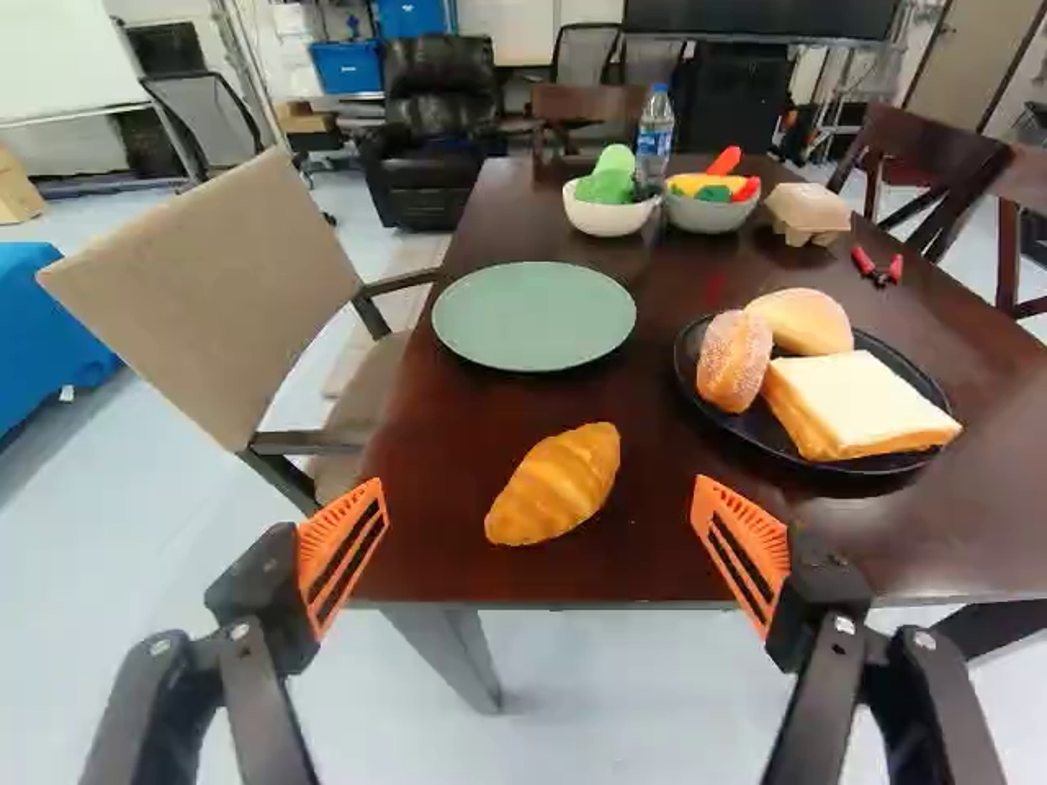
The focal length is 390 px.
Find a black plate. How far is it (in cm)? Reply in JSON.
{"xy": [758, 426], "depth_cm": 37.1}
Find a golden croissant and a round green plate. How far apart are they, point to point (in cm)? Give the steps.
Golden croissant: at (561, 483), depth ≈ 28.5 cm
Round green plate: at (521, 314), depth ≈ 50.9 cm
Gap across the image ≈ 18.1 cm
Depth gap = 50.9 − 28.5 = 22.4 cm
Total distance = √(gap across the image² + depth gap²) = √(18.1² + 22.4²) = 28.8 cm
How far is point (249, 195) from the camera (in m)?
0.557
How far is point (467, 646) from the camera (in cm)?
43.7
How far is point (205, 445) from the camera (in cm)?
133.3
